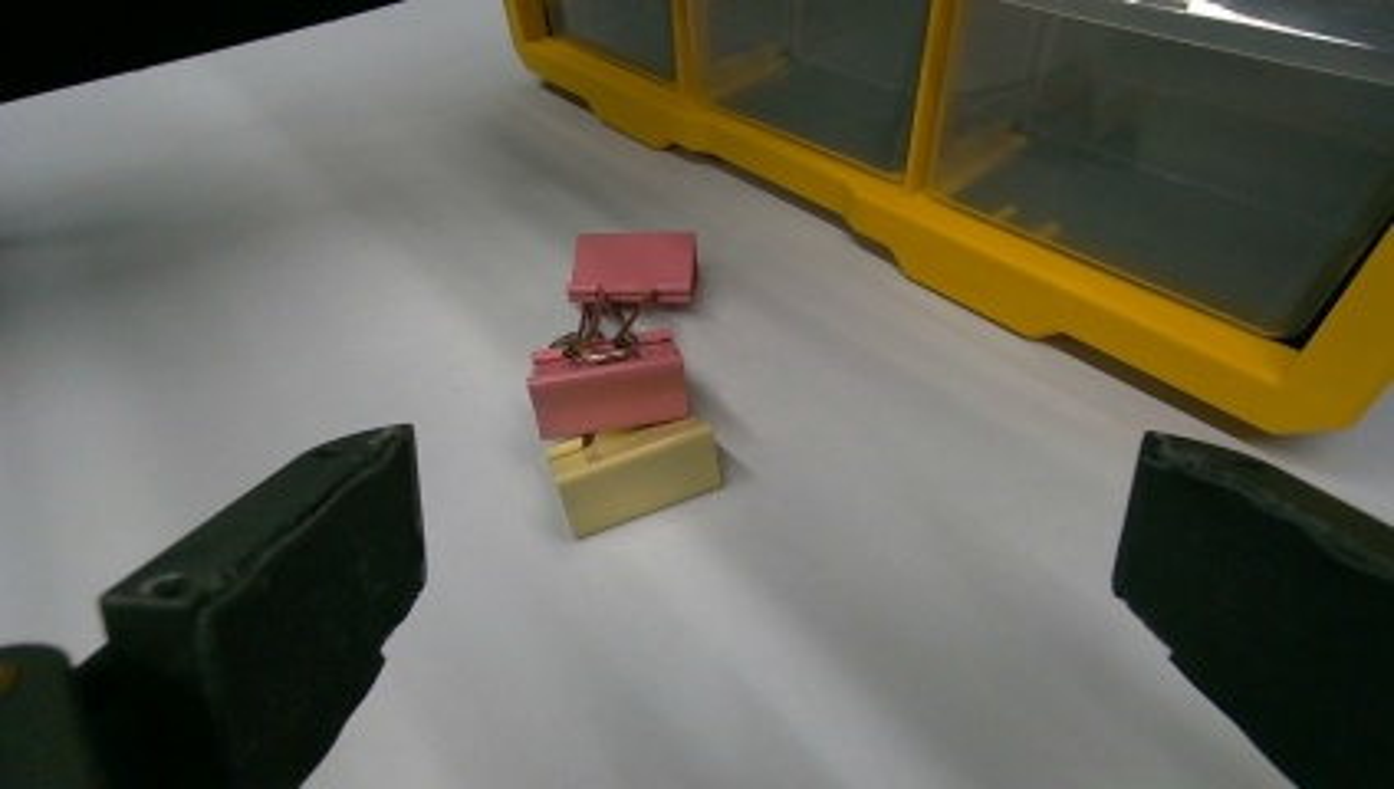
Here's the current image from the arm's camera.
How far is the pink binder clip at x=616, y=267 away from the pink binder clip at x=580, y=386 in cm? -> My estimate is 6.7 cm.
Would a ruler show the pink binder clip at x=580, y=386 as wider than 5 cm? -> no
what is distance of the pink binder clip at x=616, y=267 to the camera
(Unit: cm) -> 24.2 cm or so.
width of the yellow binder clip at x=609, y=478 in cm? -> I'd say 2.2 cm.
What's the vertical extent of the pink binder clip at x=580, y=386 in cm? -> Its top is 2.9 cm up.
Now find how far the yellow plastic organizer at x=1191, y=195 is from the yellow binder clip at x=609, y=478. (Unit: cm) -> I get 16.5 cm.
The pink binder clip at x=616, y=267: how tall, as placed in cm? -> I'd say 2.0 cm.
